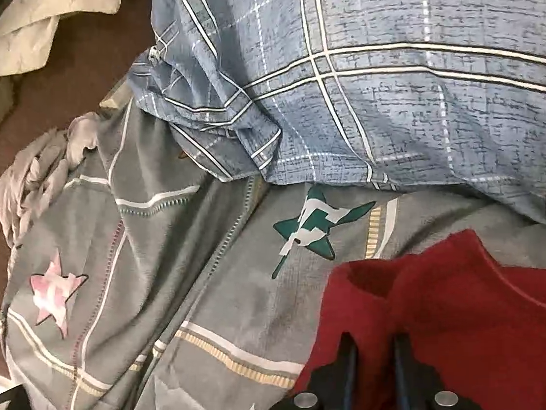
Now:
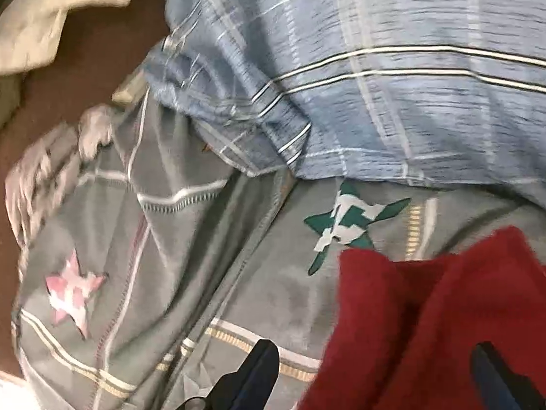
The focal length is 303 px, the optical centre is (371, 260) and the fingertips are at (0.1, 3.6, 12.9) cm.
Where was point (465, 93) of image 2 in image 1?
[421, 89]
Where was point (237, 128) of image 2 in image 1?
[210, 135]
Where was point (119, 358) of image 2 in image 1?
[94, 357]
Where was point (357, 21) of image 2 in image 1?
[317, 24]
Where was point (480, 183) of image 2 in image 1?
[443, 183]
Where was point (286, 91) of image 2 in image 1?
[256, 97]
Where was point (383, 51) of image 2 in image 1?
[341, 52]
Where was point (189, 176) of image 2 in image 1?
[164, 181]
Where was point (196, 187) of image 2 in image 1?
[170, 192]
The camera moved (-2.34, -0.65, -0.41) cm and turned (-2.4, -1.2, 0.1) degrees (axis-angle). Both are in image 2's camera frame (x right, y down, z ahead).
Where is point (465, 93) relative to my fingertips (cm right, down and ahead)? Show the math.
In image 1: (421, 89)
Lens distortion: too large to triangulate
Depth by eye ≈ 15.1 cm
Right of the camera ≈ 5.5 cm
Down from the camera ≈ -9.7 cm
Offset = (right, down, depth) - fingertips = (5.5, -9.7, 15.1) - (0.1, 3.6, 12.9) = (5.4, -13.3, 2.2) cm
If I closed now, would that point be between the fingertips? no
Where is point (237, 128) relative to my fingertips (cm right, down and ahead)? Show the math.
In image 1: (210, 135)
Lens distortion: too large to triangulate
Depth by eye ≈ 25.1 cm
Right of the camera ≈ -12.9 cm
Down from the camera ≈ -12.7 cm
Offset = (right, down, depth) - fingertips = (-12.9, -12.7, 25.1) - (0.1, 3.6, 12.9) = (-13.0, -16.3, 12.2) cm
If I closed now, would that point be between the fingertips? no
